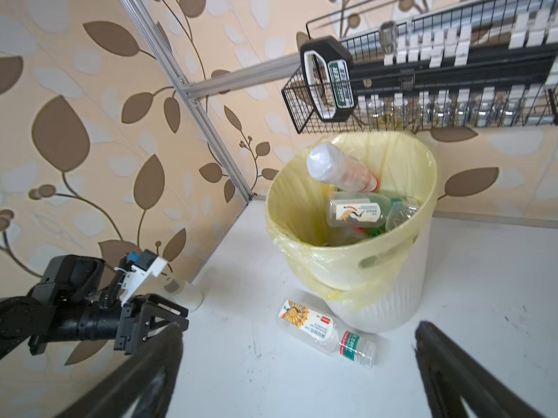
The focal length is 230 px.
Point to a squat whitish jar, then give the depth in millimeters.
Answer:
(185,293), 669 millimeters

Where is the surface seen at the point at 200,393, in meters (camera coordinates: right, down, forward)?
(-0.169, 0.375, 0.537)

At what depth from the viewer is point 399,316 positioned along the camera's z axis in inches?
16.39

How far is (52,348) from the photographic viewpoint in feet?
1.966

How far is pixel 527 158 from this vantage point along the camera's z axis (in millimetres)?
419

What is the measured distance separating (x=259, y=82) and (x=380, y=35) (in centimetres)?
39.0

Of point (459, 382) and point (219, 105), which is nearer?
point (459, 382)

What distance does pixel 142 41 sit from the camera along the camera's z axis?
674mm

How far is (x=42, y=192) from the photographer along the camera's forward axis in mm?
558

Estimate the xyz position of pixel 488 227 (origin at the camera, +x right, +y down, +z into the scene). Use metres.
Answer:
(0.488, 0.041, 0.503)

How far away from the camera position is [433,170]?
0.300 m

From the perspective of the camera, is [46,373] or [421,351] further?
[46,373]

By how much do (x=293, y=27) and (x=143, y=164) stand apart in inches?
20.90

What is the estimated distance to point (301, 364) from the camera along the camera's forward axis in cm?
48.5

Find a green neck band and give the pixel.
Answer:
[350, 346]

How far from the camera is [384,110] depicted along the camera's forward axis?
34.8 cm

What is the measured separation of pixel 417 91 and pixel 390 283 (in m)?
0.249

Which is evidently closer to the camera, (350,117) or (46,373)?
(350,117)

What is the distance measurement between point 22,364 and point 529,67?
3.253 ft
